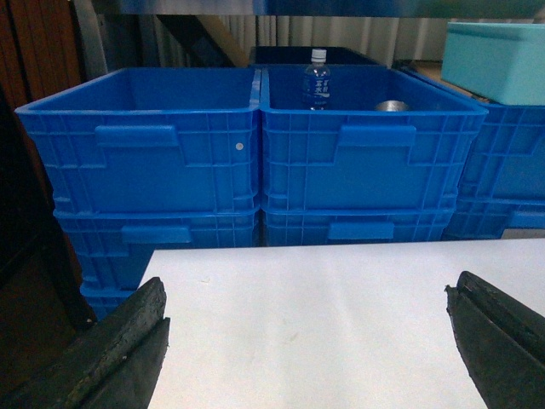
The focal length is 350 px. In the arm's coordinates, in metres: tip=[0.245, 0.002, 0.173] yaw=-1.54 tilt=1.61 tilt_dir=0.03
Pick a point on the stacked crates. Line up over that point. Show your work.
Stacked crates: pixel (253, 153)
Going straight down, the gripper lands: below the picture
Offset right in the picture ≈ -0.045 m
Offset up in the picture ≈ 0.397 m
Picture right, in the arm's axes = (cos(yaw), sin(yaw)) = (cos(-1.54), sin(-1.54)) = (0.031, -1.000)
Picture up, in the arm's axes = (-sin(yaw), cos(yaw)) = (1.000, 0.031)
Move = offset right · picture right + offset up · picture up = -0.045 · (0.031, -1.000) + 0.397 · (1.000, 0.031) = (0.396, 0.057) m
Target = tip + move = (0.245, 0.002) + (0.396, 0.057) = (0.641, 0.059) m
Distance to move = √(0.396² + 0.057²) = 0.400 m
Lined up before the move (within 0.02 m)? 0.400 ≥ 0.02, so no
